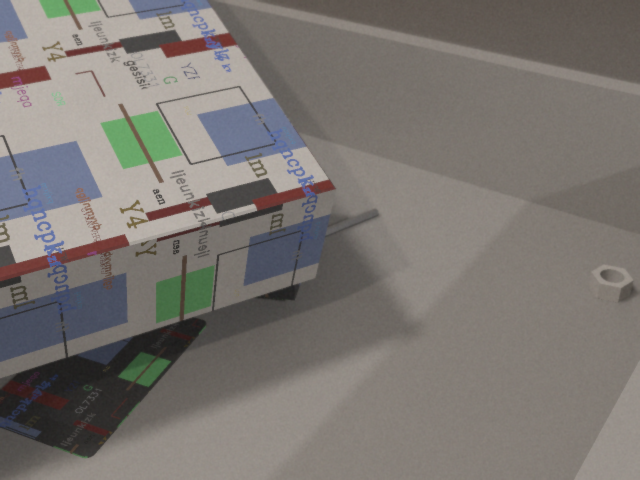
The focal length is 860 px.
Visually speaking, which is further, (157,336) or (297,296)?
(297,296)

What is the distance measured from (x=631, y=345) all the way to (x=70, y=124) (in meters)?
0.243

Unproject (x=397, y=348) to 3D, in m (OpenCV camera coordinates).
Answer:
(0.032, 0.045, 0.359)

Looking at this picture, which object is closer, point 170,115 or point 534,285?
point 170,115

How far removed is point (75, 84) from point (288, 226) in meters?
0.100

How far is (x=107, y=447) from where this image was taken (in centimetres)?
31.3

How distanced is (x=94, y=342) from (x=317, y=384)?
8.8cm

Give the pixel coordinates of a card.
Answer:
[92, 389]

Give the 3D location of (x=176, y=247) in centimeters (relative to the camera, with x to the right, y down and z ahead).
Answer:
(-5.0, 0.3, 29.7)

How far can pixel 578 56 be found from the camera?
241.1 centimetres

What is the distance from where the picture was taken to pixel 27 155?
30.3 cm

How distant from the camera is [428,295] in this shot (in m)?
0.390

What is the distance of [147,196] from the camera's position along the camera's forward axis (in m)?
0.299

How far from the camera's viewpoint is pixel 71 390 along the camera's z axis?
337mm

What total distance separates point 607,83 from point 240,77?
0.182 meters

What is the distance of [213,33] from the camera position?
0.365m

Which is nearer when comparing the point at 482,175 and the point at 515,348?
the point at 515,348

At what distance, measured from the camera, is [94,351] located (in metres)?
0.357
